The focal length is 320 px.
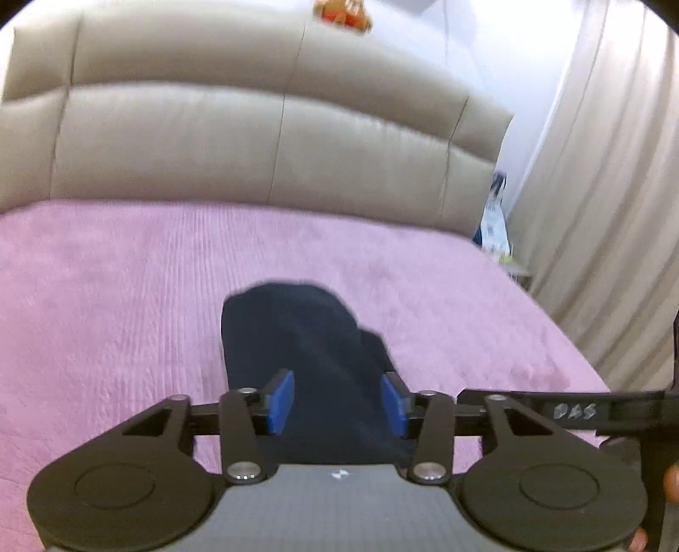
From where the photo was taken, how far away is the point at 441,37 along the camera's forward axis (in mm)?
855

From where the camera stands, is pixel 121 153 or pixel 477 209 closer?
pixel 121 153

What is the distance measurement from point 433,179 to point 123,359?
3.439ft

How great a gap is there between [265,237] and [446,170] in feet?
2.334

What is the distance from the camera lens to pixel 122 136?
551 millimetres

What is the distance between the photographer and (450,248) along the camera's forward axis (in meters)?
1.129

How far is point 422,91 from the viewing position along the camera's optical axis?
0.835m

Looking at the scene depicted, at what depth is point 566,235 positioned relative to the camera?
4.010ft

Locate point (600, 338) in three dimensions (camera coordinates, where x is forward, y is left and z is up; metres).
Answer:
(1.046, -1.162, -0.164)

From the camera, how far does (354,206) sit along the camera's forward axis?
930 millimetres

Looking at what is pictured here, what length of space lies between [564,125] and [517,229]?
66.0 centimetres

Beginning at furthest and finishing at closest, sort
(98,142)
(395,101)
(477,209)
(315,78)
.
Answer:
1. (477,209)
2. (395,101)
3. (315,78)
4. (98,142)

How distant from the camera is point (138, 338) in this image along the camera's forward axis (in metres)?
0.431

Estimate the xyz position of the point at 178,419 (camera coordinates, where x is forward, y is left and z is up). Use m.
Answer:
(0.078, 0.045, -0.034)

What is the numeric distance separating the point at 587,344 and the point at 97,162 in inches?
74.21

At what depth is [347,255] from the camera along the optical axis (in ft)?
2.723

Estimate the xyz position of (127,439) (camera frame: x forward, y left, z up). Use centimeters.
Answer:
(6.2, 5.3, -3.5)

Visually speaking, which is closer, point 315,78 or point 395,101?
point 315,78

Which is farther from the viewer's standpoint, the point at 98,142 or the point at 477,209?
the point at 477,209

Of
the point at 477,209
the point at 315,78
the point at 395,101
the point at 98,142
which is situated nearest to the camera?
the point at 98,142

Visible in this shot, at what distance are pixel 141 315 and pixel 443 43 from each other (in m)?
1.321

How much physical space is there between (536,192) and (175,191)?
1.635 m

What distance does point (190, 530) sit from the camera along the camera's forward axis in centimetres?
4.0
